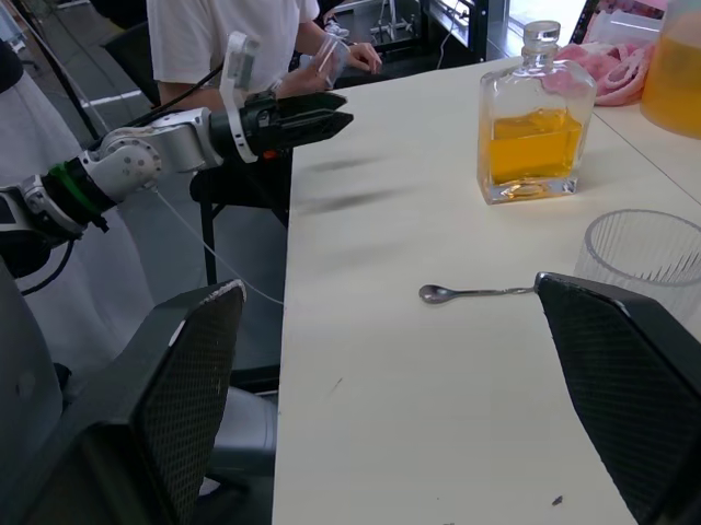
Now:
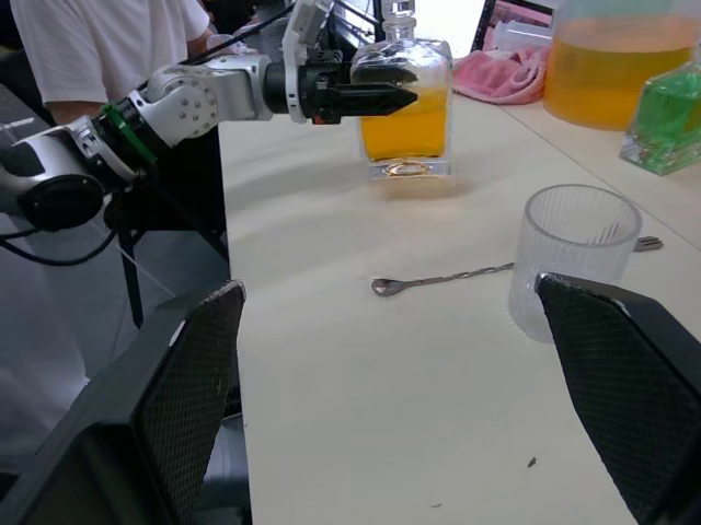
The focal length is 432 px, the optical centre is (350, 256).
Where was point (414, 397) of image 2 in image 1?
[445, 411]
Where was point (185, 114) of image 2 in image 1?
moved
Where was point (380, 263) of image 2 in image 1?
[432, 268]
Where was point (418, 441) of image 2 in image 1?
[442, 456]
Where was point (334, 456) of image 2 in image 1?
[357, 457]
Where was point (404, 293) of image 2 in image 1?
[452, 303]
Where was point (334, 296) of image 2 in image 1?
[381, 298]
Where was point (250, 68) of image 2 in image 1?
moved
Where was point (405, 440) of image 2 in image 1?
[429, 453]
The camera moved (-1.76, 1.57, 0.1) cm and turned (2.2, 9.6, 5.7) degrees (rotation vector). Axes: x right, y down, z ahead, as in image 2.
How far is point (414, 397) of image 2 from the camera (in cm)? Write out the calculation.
Match in image 1: (445, 411)
Lens distortion: small
Without the rotation = (445, 411) rotated by (-2.2, -9.6, -5.7) degrees = (387, 419)
Disparity in x = 387 − 414 = -27 px
Pixels from centre = 387 − 350 = 37 px
Depth = (focal length × move right − pixels from centre × move ahead) / disparity = (432 × (-1.76) − 37 × 0.1) / (-27) = (-760.32 − 3.7) / (-27) = -764.02 / (-27) = 28.3 cm
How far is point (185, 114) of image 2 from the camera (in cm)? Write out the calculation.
Match in image 1: it moved, so can't triangulate
Estimated depth ≈ 38.1 cm
